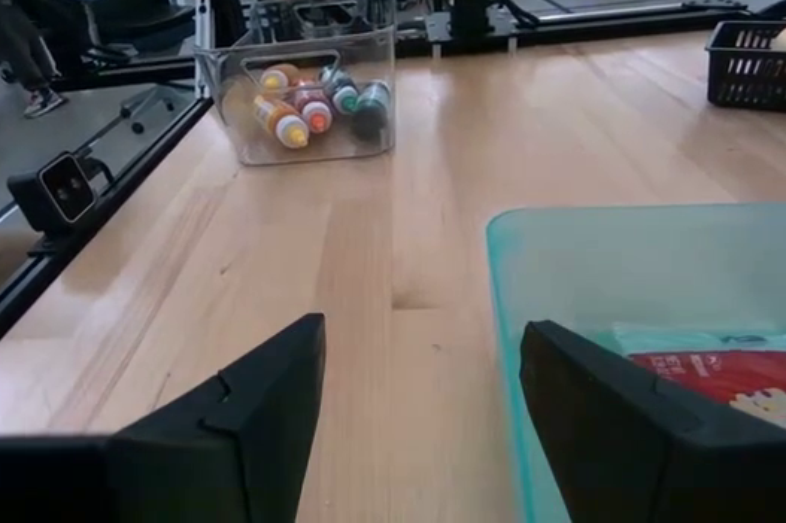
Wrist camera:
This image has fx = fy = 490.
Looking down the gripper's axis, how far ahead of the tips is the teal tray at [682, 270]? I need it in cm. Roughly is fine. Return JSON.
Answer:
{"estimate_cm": 11}
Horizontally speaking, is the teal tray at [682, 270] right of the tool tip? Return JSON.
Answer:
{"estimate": true}
